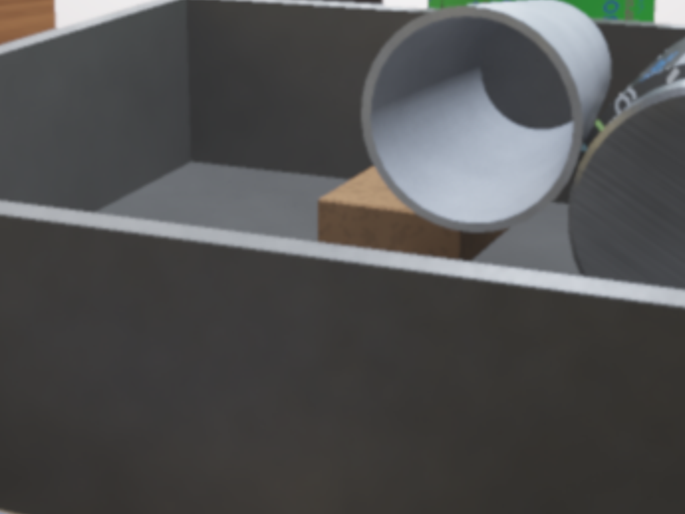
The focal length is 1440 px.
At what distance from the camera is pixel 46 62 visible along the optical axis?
51.6 cm

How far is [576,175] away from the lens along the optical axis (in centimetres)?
41.2

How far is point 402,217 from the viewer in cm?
49.7

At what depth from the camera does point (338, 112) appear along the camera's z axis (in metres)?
0.598

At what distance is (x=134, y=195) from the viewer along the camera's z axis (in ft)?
1.912

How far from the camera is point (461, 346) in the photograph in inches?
11.12
